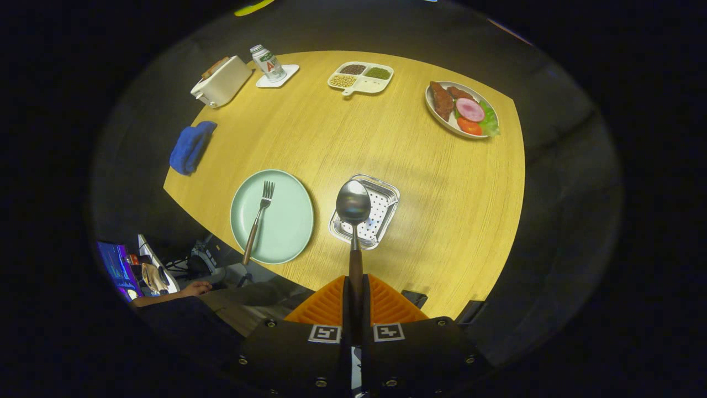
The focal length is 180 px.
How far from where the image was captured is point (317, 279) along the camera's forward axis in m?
0.331

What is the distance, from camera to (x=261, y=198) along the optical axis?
0.353m

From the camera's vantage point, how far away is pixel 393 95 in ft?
1.188

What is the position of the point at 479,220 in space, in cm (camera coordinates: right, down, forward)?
(24.7, 3.4, 30.7)

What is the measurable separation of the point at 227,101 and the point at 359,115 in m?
0.504

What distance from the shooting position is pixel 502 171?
1.016ft

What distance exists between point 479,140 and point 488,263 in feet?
1.038

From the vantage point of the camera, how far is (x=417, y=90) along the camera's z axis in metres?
0.358

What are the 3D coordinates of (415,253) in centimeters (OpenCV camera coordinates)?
(10.8, 10.1, 31.6)

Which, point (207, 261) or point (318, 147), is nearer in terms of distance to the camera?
point (318, 147)

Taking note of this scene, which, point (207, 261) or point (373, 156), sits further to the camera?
point (207, 261)

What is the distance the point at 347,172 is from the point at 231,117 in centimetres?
47.2

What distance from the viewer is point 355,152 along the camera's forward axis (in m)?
0.352

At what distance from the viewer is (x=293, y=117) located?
382 mm

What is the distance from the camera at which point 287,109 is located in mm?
388

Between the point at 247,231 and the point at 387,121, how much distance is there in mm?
416

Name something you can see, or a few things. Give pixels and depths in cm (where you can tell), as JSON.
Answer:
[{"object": "small bottle", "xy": [266, 62]}, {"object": "lit screen", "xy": [116, 268]}, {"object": "white toaster", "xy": [220, 83]}, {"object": "spoon", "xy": [354, 201]}, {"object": "fork", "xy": [259, 219], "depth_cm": 35.1}, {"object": "blue cloth", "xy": [190, 147]}]
